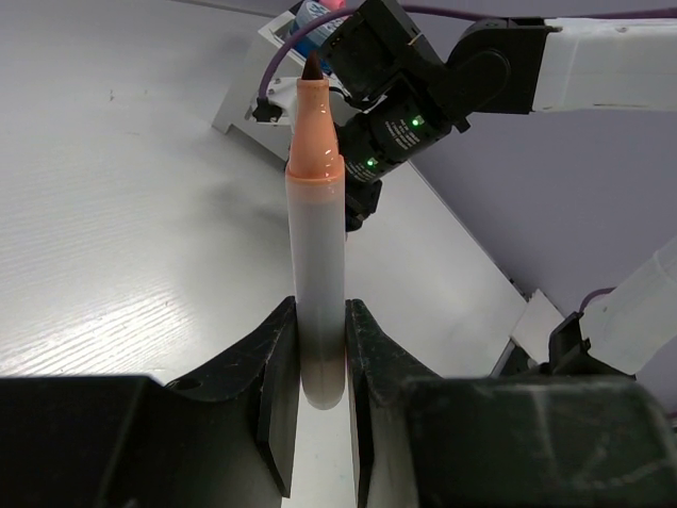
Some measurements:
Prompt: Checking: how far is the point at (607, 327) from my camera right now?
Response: Somewhere near 40.2 centimeters.

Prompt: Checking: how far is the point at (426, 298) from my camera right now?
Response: Somewhere near 55.3 centimeters.

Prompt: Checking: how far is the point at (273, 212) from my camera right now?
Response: Somewhere near 47.7 centimeters.

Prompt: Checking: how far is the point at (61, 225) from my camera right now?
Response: Somewhere near 32.7 centimeters.

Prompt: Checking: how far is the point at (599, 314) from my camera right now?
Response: Somewhere near 41.7 centimeters.

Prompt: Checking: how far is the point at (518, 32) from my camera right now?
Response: Somewhere near 28.4 centimeters.

